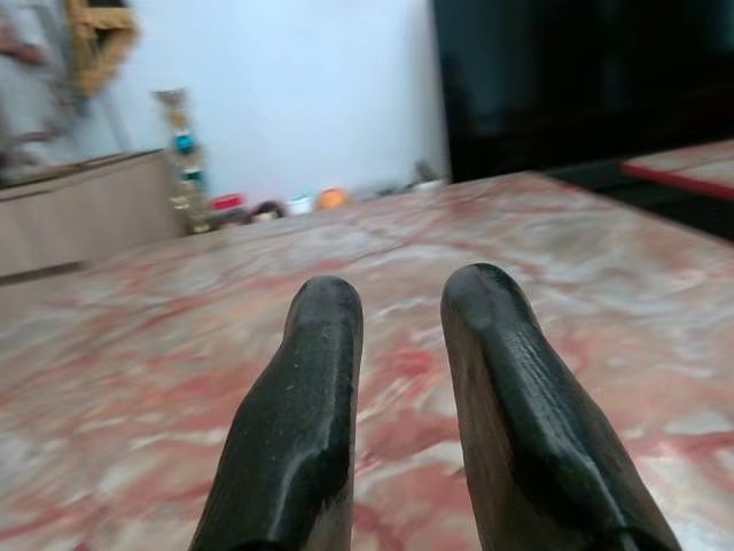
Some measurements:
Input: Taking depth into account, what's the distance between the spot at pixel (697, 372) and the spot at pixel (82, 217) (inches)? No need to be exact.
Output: 42 inches
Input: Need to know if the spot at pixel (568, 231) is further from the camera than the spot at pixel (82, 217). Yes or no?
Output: No
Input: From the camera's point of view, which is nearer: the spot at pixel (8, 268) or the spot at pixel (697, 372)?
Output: The spot at pixel (697, 372)
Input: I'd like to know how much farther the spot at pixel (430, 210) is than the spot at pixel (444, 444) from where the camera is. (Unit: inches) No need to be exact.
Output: 20 inches
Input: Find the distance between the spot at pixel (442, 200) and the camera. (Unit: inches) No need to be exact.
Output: 33 inches
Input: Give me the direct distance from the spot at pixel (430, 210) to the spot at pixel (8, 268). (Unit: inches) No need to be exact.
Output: 34 inches
